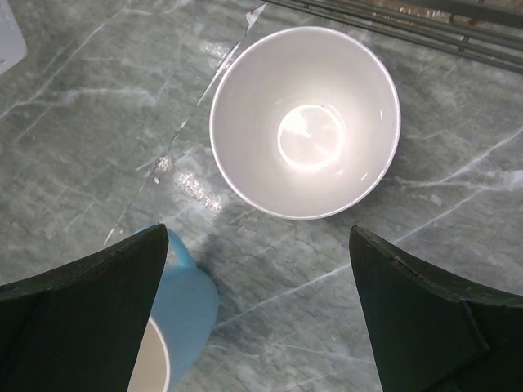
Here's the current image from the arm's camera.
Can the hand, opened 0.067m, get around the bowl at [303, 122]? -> No
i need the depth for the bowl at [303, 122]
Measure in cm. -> 24.3cm
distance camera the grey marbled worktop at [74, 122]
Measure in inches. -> 12.0in
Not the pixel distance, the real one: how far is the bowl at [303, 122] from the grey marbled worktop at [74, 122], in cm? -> 22.0cm
